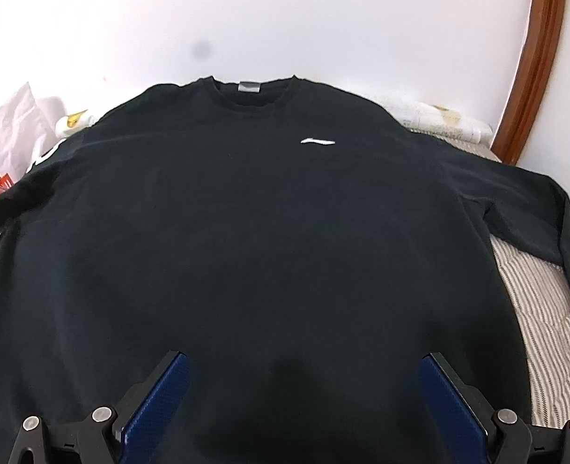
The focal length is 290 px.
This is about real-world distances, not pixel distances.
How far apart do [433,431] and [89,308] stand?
0.796 feet

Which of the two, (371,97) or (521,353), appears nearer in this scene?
(521,353)

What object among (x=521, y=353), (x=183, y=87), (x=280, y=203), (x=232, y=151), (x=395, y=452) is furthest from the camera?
(x=183, y=87)

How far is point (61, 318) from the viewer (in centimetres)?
16.6

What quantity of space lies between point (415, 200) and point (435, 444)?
229mm

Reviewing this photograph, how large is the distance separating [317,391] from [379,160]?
28.4 cm

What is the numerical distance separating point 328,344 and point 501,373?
0.410 feet

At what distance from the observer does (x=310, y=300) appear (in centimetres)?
18.9

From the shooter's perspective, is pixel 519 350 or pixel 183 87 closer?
pixel 519 350

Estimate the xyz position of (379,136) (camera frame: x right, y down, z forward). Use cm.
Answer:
(13.5, -14.4, 39.6)

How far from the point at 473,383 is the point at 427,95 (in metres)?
0.533

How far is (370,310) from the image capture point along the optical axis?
0.600 ft

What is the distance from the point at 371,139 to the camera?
1.264ft

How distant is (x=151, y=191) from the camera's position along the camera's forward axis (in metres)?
0.282

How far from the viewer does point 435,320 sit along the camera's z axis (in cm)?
17.4

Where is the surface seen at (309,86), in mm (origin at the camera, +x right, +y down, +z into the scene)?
(37, -247, 443)

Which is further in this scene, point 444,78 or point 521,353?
point 444,78

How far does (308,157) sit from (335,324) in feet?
0.716

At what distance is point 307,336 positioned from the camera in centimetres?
16.9

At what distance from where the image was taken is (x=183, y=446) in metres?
0.112

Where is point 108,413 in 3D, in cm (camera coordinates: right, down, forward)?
(-5.3, 5.0, 6.1)

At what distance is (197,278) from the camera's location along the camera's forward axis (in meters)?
0.200

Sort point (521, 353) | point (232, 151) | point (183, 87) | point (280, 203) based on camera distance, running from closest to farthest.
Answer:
point (521, 353) < point (280, 203) < point (232, 151) < point (183, 87)
